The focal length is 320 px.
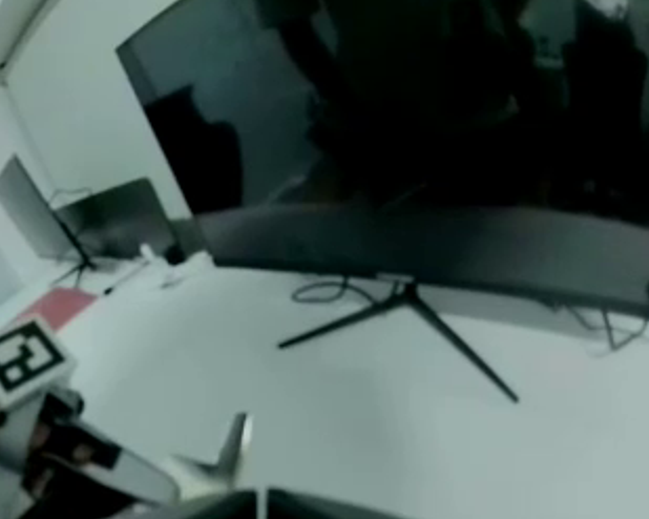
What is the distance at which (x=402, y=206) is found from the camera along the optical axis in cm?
34.1

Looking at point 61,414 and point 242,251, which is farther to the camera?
point 242,251

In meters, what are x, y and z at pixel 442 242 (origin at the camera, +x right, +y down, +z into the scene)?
(0.125, -0.020, 0.344)

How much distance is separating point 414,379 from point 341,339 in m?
0.13

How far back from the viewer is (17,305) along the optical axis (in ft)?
2.99

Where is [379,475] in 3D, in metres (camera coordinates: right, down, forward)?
(0.064, 0.213, 0.273)

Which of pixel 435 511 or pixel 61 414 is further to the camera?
pixel 435 511

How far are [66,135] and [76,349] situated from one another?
98.5 centimetres

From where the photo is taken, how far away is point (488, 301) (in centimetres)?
48.5

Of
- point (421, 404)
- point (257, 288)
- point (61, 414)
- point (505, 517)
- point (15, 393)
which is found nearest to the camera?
point (15, 393)

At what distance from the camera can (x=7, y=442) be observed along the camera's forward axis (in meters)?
0.11

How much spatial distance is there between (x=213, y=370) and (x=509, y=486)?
1.346ft

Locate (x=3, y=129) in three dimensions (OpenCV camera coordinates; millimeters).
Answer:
(-1441, -732, 1040)

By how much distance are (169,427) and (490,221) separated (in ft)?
1.50

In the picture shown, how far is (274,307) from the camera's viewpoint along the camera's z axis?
55.9 cm

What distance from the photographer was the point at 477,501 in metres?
0.24

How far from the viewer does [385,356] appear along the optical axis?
418mm

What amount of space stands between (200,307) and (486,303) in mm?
518

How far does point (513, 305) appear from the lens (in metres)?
0.47

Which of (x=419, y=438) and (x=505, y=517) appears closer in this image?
(x=505, y=517)

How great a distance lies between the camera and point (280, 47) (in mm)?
292

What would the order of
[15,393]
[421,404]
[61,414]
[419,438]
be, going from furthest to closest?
1. [421,404]
2. [419,438]
3. [61,414]
4. [15,393]

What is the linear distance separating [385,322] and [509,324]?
18.1 centimetres
